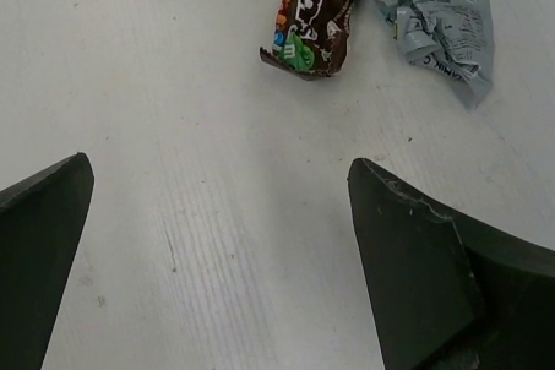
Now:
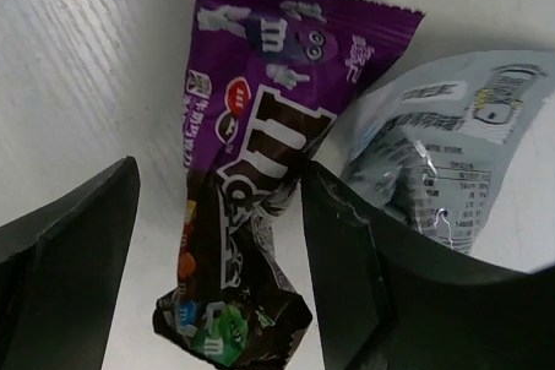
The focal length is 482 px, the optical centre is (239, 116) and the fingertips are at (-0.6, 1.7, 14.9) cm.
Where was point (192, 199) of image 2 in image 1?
out of view
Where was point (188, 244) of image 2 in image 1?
[283, 9]
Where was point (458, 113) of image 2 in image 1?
out of view
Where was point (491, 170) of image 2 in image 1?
[477, 10]
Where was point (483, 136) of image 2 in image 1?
out of view
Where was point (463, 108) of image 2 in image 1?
out of view
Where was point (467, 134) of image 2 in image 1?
out of view
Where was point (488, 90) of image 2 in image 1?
out of view
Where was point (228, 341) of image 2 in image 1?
[300, 56]
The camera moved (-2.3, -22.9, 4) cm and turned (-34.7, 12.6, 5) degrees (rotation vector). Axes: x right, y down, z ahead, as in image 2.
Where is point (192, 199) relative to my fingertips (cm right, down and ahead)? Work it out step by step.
Same point in image 1: out of view, so can't triangulate
Depth ≈ 14.0 cm
Right of the camera = (x − centre x) × depth ÷ focal length = (192 − 239) × 14.0 ÷ 482 = -1.4 cm
Down from the camera = (y − centre y) × depth ÷ focal length = (199 − 116) × 14.0 ÷ 482 = 2.4 cm
Offset = (right, down, depth) − fingertips = (-1.4, 2.4, 14.0) − (-0.6, 1.7, 14.9) = (-0.8, 0.7, -0.9) cm
Between the fingers? yes
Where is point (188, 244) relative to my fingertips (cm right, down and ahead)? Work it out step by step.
Same point in image 1: (283, 9)
Lens distortion: small
With the camera's turn undone = (283, 9) rotated by (34.7, -12.6, -5) degrees = (137, -409)
Parallax in y = -409 − 244 = -653 px
Pixels from centre = -409 − 116 = -525 px
Depth = (focal length × move down − pixels from centre × move ahead) ÷ parallax = (482 × (-22.9) − (-525) × 4) ÷ (-653) = (-11037.8 − (-2100)) ÷ (-653) = -8937.8 ÷ (-653) = 13.7 cm
Right of the camera = (x − centre x) × depth ÷ focal length = (188 − 239) × 13.7 ÷ 482 = -1.4 cm
Down from the camera = (y − centre y) × depth ÷ focal length = (244 − 116) × 13.7 ÷ 482 = 3.6 cm
Offset = (right, down, depth) − fingertips = (-1.4, 3.6, 13.7) − (-0.6, 1.7, 14.9) = (-0.8, 1.9, -1.2) cm
Between the fingers? yes
